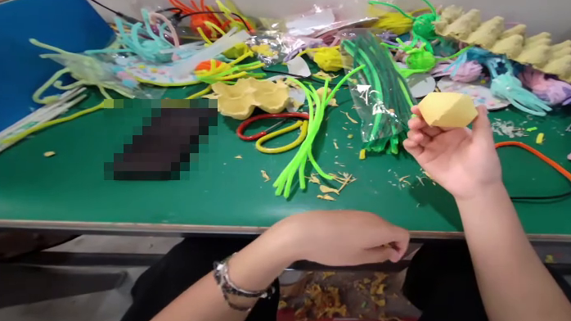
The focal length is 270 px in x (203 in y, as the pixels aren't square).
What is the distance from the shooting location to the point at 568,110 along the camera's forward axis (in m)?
0.355

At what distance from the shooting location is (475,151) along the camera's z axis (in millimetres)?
200

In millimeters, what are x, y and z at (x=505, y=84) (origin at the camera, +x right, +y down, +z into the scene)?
(370, -172, 360)

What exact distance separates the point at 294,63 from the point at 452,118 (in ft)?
1.243

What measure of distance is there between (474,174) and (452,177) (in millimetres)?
24

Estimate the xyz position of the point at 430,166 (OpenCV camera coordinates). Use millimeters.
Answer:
(147, 9, 248)

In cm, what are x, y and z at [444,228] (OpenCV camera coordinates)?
(17.8, 10.3, 27.5)

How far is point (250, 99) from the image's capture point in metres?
0.425

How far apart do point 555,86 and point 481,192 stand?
13.83 inches

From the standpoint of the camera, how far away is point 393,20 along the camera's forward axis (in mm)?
476

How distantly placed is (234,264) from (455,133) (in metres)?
0.239

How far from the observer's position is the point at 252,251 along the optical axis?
0.222m

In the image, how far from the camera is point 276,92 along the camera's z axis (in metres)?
0.431

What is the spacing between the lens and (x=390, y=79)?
37.6 centimetres

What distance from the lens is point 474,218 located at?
223 millimetres

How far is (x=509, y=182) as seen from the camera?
0.299 m

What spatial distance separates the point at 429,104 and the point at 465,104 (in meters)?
0.029
